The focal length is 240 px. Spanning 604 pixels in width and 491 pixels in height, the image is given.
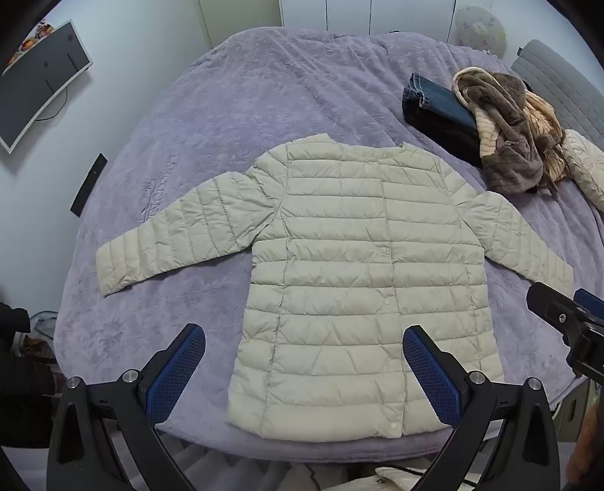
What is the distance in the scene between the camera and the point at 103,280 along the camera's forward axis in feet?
1.131

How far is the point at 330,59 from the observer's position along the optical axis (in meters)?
0.655

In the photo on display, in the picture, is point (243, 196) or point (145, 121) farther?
point (145, 121)

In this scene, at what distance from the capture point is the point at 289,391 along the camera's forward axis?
0.234 metres

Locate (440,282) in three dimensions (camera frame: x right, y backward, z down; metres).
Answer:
(0.201, -0.297, 0.051)

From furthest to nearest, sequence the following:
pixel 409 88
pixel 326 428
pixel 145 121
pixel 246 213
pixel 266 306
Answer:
pixel 145 121
pixel 409 88
pixel 246 213
pixel 266 306
pixel 326 428

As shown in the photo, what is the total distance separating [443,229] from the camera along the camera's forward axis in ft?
1.113

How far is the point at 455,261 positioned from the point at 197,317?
1.324ft

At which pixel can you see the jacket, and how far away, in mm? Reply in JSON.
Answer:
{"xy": [361, 287], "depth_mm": 304}

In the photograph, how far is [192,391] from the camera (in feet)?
0.860

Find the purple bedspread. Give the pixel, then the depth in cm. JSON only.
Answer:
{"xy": [231, 122], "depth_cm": 52.2}

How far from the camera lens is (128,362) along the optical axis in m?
0.283

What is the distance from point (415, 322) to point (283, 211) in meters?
0.255

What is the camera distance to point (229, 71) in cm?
65.2

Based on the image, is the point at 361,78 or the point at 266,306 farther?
the point at 361,78

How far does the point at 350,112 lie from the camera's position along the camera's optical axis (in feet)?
1.672

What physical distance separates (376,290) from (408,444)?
0.751 feet

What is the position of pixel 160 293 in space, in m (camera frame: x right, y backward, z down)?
(-0.238, -0.338, 0.078)

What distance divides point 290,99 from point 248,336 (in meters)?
0.586
